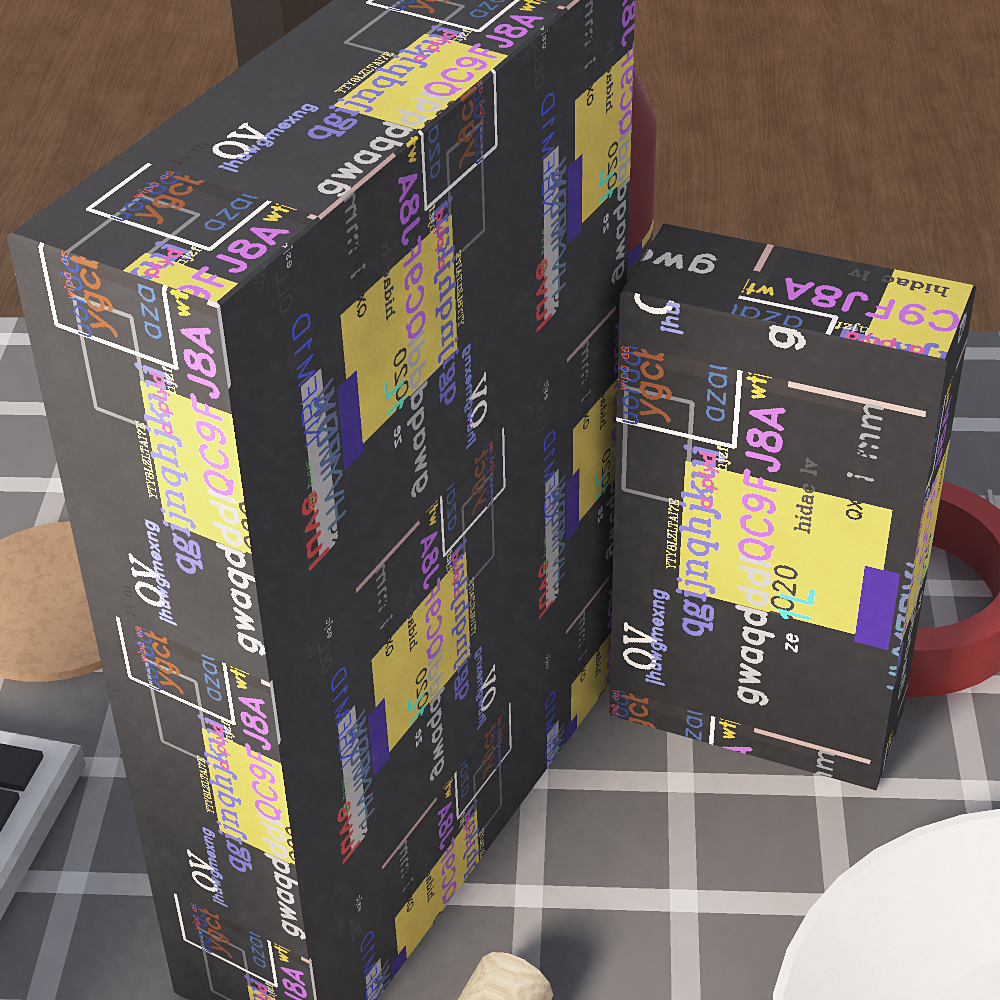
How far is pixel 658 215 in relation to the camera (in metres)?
2.37

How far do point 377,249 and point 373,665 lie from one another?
0.13m

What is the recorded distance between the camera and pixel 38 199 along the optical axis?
2426 millimetres

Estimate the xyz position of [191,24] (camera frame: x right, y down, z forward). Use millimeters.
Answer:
(-446, -687, 2778)

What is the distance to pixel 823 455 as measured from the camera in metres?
0.58

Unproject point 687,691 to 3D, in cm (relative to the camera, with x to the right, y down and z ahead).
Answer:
(6.5, 6.6, 66.6)

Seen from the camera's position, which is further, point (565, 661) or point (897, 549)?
point (565, 661)

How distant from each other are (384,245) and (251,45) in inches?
50.74

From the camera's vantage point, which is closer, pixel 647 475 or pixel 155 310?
pixel 155 310

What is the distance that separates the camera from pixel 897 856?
611 millimetres

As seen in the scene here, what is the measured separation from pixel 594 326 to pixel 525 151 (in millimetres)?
91

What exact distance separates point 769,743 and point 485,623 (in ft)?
0.46

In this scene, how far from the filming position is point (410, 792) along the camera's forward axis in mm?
571

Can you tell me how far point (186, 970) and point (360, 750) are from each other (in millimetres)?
112

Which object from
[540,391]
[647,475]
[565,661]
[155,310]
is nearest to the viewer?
[155,310]

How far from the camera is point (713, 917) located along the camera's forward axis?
2.045 ft

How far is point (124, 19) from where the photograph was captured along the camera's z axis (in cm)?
279.4

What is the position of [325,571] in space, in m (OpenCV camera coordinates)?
(-0.043, 0.018, 0.478)

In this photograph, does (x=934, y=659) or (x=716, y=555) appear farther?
(x=934, y=659)

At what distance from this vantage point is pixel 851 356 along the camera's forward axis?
55.3cm

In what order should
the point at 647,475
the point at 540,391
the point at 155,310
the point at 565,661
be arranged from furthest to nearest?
the point at 565,661
the point at 647,475
the point at 540,391
the point at 155,310

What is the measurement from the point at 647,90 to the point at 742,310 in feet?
6.92

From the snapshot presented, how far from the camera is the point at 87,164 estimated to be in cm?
248.8
